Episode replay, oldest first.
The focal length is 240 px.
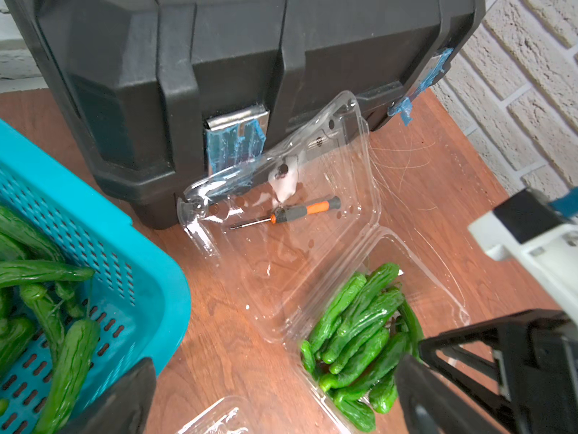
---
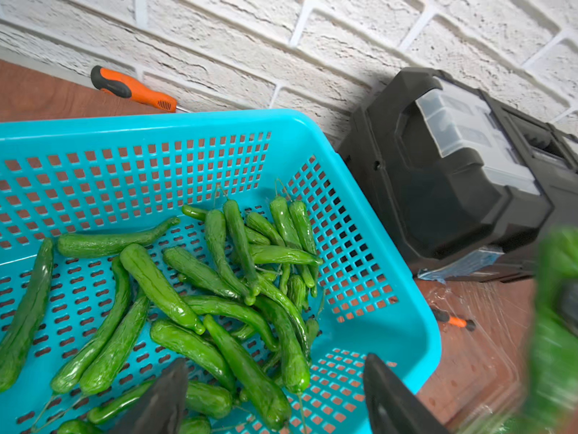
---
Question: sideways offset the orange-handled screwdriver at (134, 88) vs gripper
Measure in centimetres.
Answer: Left by 18.7 cm.

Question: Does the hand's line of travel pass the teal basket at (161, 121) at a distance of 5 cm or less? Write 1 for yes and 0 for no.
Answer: 0

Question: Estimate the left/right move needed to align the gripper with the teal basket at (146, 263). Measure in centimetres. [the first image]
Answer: Left by 7.4 cm.

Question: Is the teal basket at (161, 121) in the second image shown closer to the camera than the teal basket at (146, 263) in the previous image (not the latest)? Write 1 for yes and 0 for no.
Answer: 0

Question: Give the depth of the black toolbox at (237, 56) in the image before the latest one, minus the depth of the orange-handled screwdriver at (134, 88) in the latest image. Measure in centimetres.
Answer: -19.1 cm.

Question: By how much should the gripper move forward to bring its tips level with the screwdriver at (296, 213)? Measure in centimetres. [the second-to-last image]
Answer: 20.5 cm.

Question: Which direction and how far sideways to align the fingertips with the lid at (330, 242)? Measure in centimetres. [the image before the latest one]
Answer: Right by 6.1 cm.

